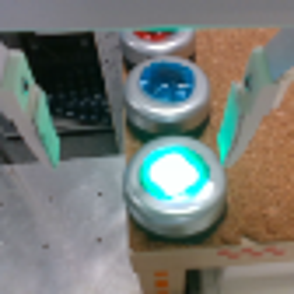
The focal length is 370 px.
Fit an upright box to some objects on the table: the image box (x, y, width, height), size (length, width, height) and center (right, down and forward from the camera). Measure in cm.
round silver push light: [122, 136, 102, 102]; [6.4, 6.4, 4.0]; [1.8, 2.9, 24.9] cm
round silver push light: [126, 56, 84, 77]; [6.3, 6.1, 4.4]; [1.8, -3.6, 29.5] cm

